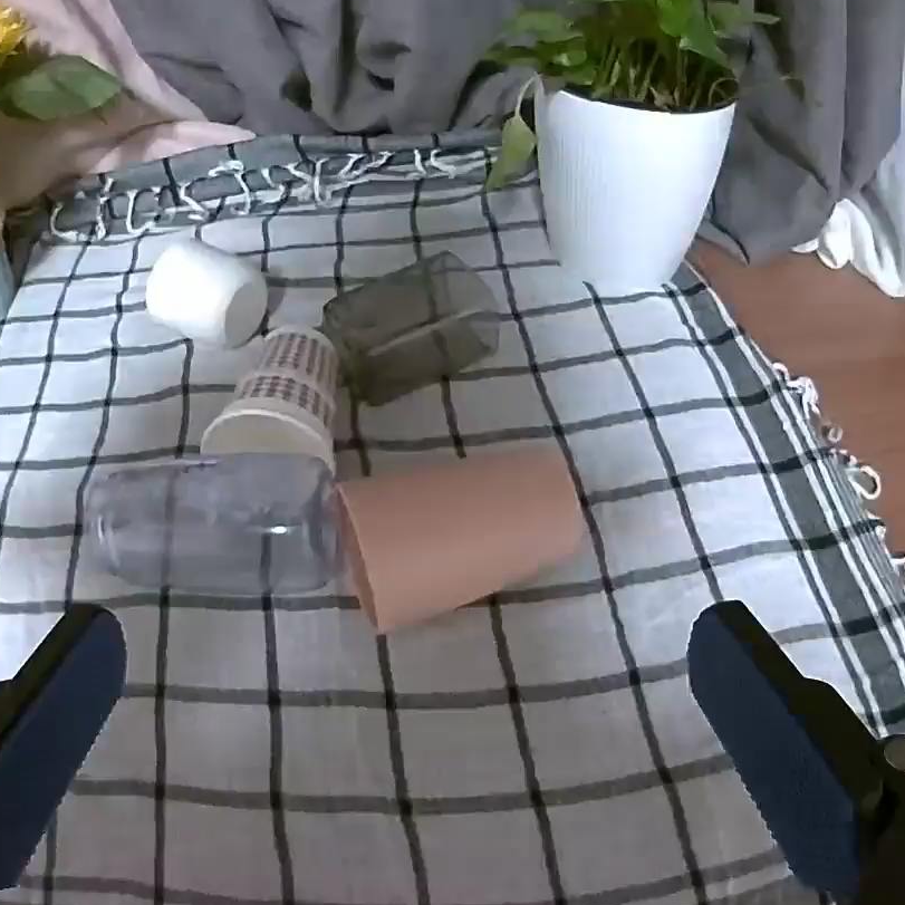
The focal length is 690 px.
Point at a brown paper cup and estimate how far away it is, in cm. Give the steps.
Location: (463, 542)
Endpoints: (447, 465), (480, 599)
Apparent span = sqrt((480 - 447)**2 + (599 - 465)**2) = 138 px
True span ~ 6.4 cm
Distance from the camera = focal length * true span / apparent span = 690 * 6.4 / 138 = 32.0 cm
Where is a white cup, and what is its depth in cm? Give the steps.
Location: (207, 291)
Endpoints: (189, 338), (226, 251)
Apparent span = sqrt((226 - 189)**2 + (338 - 251)**2) = 95 px
True span ~ 6.4 cm
Distance from the camera = focal length * true span / apparent span = 690 * 6.4 / 95 = 46.5 cm
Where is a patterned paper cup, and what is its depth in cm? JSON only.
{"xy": [279, 397], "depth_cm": 35.0}
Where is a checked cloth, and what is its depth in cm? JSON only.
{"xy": [285, 760], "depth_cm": 28.8}
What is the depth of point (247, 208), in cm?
58.3
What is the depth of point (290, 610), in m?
0.340
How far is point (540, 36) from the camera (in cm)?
35.4
